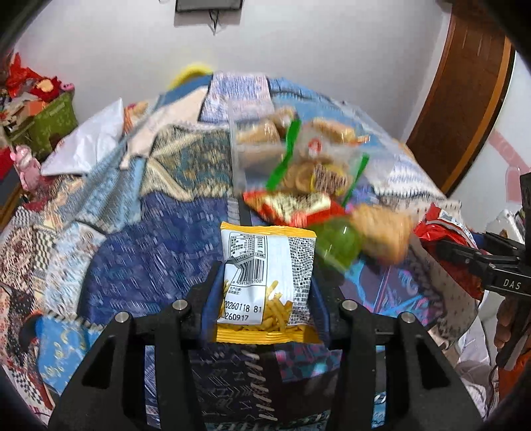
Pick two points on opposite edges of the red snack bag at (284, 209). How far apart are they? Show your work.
Actual size ≈ 9.9 cm
Opposite edges: (251, 208), (344, 211)
Size in the image = sqrt((344 - 251)^2 + (211 - 208)^2) = 93 px
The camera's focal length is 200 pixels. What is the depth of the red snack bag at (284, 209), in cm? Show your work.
Depth = focal length * actual size / size in the image = 200 * 9.9 / 93 = 21.3 cm
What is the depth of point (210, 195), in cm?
25.9
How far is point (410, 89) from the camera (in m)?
1.33
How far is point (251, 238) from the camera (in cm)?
10.9
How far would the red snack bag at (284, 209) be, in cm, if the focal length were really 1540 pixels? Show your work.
Depth = focal length * actual size / size in the image = 1540 * 9.9 / 93 = 163.9 cm
